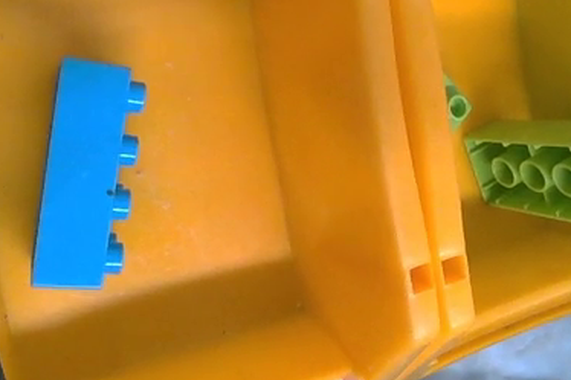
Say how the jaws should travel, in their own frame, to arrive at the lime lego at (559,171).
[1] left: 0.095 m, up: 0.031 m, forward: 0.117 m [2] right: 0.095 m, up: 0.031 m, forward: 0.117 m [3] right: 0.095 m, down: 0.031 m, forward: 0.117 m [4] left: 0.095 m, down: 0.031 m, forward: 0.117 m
[3]
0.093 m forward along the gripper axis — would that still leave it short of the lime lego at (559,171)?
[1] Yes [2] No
[1]
